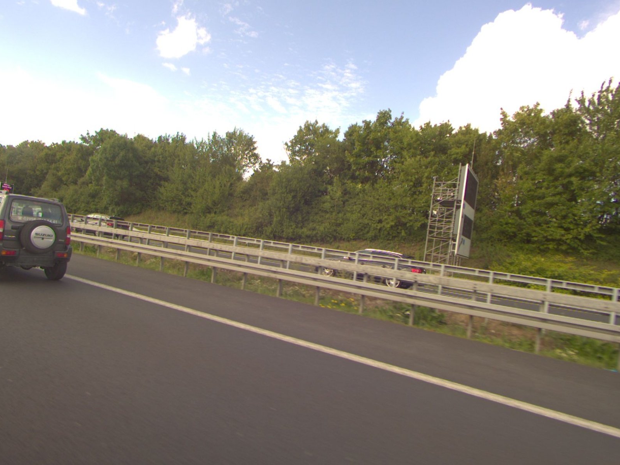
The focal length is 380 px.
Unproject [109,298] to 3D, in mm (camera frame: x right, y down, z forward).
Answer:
(-3814, 1220, 7108)

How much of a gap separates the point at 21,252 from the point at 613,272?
94.5ft

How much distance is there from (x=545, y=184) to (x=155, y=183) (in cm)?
4232

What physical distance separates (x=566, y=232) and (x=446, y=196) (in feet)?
27.4

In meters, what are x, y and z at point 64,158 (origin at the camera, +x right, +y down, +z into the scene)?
(-38.72, -11.19, 58.95)

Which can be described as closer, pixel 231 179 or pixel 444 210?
pixel 444 210

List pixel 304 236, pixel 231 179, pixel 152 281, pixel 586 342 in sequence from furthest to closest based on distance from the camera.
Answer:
pixel 231 179 > pixel 304 236 > pixel 152 281 > pixel 586 342

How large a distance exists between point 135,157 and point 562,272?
46349mm

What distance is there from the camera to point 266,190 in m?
41.5

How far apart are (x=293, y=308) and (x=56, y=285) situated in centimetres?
498

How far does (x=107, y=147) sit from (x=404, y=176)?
36021 mm

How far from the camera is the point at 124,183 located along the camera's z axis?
1793 inches

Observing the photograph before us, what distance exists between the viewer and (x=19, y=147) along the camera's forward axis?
222 ft

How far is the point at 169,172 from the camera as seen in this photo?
160 feet

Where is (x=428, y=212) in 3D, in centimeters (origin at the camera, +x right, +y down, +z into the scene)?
(934, -148, 3073)

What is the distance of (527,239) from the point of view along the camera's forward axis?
1178 inches

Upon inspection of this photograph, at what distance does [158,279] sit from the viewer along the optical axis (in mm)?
10628

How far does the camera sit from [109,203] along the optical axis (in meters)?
51.5

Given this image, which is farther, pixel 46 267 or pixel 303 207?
pixel 303 207

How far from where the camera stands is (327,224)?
114 feet

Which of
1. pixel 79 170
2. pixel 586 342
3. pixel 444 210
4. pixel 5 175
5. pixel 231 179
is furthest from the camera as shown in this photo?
pixel 5 175

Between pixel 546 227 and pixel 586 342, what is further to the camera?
pixel 546 227

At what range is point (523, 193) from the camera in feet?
108
